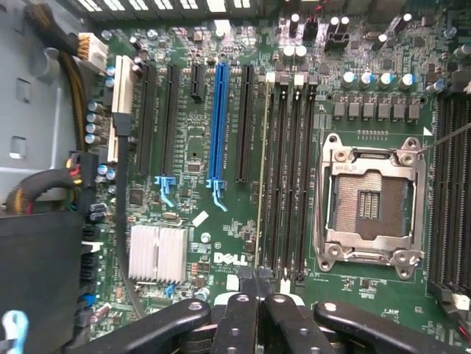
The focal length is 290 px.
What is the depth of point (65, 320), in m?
0.21
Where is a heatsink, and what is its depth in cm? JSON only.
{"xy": [157, 254], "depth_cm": 22.7}
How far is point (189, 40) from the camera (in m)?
0.24
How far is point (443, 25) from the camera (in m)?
0.21
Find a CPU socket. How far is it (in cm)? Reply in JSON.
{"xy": [370, 189], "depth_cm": 21.1}
